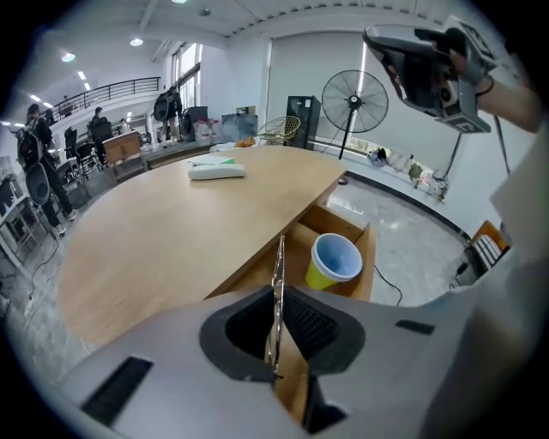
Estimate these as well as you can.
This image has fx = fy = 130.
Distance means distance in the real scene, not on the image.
1. How far is point (245,147) away from point (260,105)? Roughly is fine.
It comes to 4 ft.
2. Who's farther from the camera here, the cup seen at (334,262) or point (260,105)?
Farther: point (260,105)
3. Please compute the straight-line distance between point (168,261) and the drawer seen at (343,225). Roughly is fine.
roughly 1 ft
4. For the drawer seen at (343,225) and point (333,127), which is farther from the camera?
Point (333,127) lies farther out.
5. Estimate the distance from the camera to point (172,143). Roughly is fine.
It's about 7 ft away.
6. Which one's further back, point (286,104) or point (159,197)?
Point (286,104) sits farther back.
